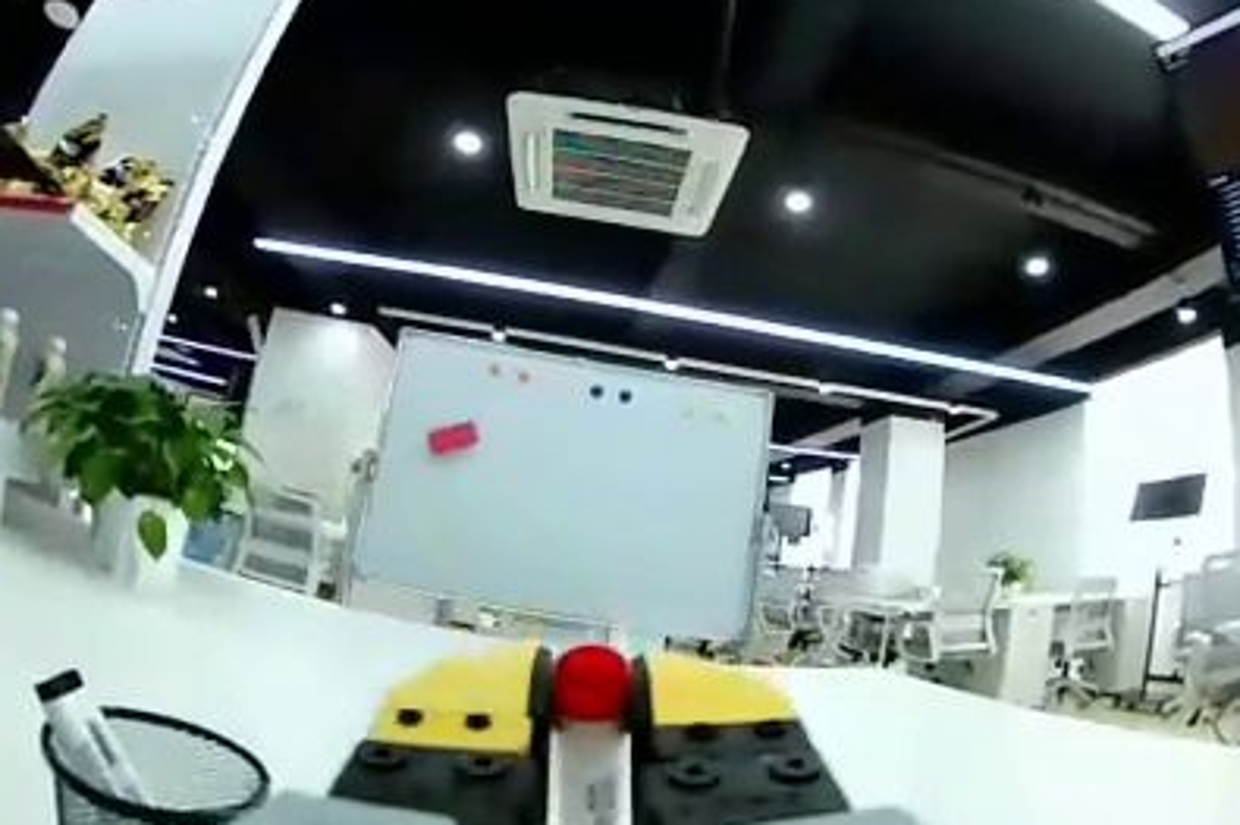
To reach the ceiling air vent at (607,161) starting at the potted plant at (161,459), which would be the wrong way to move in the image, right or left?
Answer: left
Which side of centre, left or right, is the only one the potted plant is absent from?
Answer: right
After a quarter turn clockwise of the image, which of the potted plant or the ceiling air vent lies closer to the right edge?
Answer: the ceiling air vent
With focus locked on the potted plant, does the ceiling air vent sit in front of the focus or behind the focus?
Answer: behind the focus
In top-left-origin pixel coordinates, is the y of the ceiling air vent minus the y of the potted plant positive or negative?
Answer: negative
